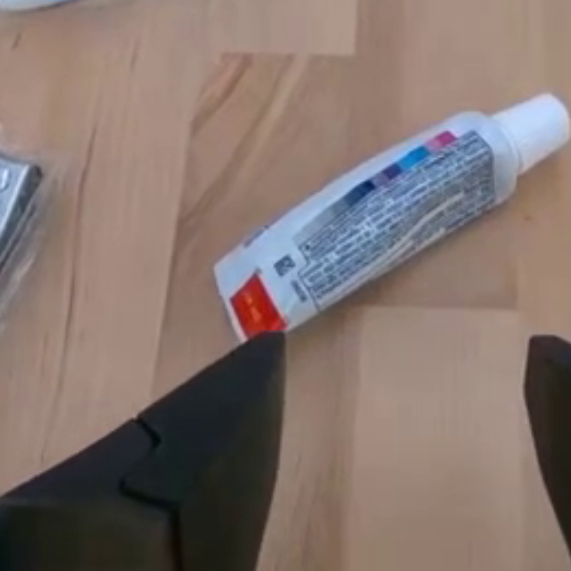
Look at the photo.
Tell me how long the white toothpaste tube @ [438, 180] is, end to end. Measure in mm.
101 millimeters
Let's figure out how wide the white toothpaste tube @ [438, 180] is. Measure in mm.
26 millimeters
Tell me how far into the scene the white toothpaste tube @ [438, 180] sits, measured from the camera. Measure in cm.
17.3 centimeters
